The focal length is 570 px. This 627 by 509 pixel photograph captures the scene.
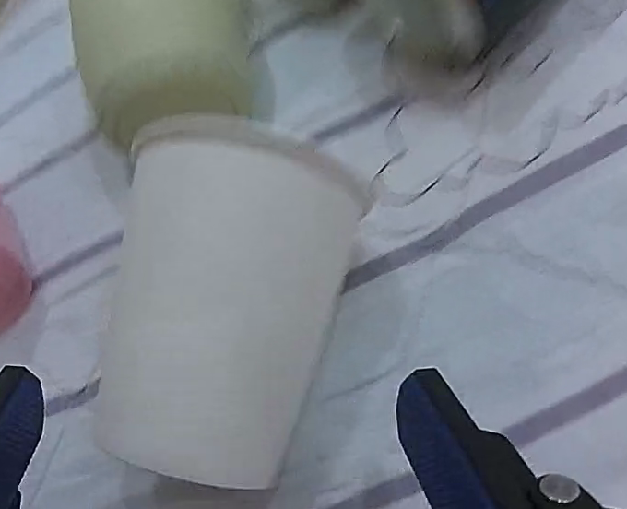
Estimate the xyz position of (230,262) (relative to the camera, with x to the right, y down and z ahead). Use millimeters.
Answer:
(-20, 2, 136)

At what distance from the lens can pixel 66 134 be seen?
264 mm

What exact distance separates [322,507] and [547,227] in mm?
107

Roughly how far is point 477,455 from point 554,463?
6.6 centimetres

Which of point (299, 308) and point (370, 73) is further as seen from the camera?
point (370, 73)

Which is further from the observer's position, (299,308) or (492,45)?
(492,45)

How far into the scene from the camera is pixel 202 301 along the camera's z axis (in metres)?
0.14

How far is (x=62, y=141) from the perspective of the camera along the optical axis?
0.864 ft

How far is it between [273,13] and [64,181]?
0.422ft

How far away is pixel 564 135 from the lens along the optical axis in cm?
17.7

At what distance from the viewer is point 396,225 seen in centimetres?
18.6

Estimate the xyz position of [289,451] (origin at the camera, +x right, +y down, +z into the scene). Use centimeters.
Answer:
(-0.6, 5.9, 16.5)

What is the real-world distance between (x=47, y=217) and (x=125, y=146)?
2.69 inches

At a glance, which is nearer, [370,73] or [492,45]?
[492,45]

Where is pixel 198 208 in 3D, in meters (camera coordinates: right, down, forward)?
(-0.028, -0.011, 0.137)

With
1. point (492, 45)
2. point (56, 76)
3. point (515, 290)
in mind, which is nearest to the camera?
point (515, 290)

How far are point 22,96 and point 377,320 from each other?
0.829 feet

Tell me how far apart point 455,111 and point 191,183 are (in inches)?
4.19

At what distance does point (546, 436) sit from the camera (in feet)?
0.46

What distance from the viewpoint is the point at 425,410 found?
10.6cm

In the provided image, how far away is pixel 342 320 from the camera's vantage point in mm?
178

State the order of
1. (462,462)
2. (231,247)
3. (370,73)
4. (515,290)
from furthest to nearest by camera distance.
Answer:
(370,73) → (515,290) → (231,247) → (462,462)

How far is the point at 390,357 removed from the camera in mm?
168
